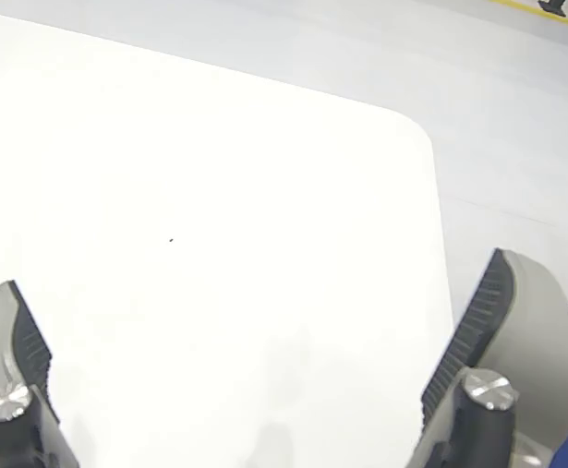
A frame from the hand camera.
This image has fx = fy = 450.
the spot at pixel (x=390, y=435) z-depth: 0.29 metres
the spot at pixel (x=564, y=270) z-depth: 1.46 metres
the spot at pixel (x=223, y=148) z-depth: 0.43 metres
